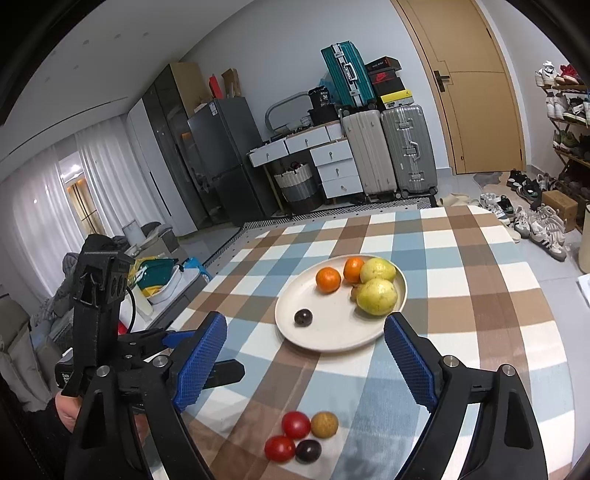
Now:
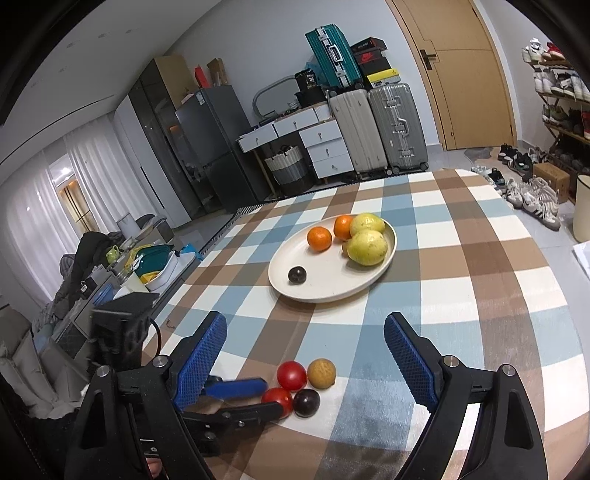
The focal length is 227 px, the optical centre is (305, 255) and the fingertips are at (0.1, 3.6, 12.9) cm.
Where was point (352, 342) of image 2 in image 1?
[356, 394]
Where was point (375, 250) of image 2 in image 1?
[385, 303]
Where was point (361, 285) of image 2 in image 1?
[368, 339]
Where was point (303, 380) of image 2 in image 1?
[307, 431]
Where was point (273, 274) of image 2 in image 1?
[279, 316]
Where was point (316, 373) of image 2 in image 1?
[319, 426]
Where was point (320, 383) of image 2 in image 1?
[323, 435]
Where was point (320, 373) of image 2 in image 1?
[324, 426]
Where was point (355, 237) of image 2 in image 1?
[365, 287]
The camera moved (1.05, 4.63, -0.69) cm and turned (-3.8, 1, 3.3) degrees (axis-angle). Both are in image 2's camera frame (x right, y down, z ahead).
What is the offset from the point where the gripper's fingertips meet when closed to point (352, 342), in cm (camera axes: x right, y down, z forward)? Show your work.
Same point in image 1: (356, 394)
Lens distortion: too large to triangulate
Estimated depth ~ 25.3 cm
Right of the camera ~ 5.6 cm
Down from the camera ~ 10.3 cm
Offset = (right, down, depth) - fingertips = (5.6, 10.3, 25.3) - (0.1, 3.6, 12.9) = (5.5, 6.7, 12.4) cm
Would the fingertips close on that exact spot? no
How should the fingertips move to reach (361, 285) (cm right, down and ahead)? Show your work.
Same point in image 1: (368, 339)
Lens distortion: too large to triangulate
Estimated depth ~ 28.6 cm
Right of the camera ~ 7.2 cm
Down from the camera ~ 3.9 cm
Offset = (right, down, depth) - fingertips = (7.2, 3.9, 28.6) - (0.1, 3.6, 12.9) = (7.1, 0.3, 15.7) cm
Would the fingertips close on that exact spot? no
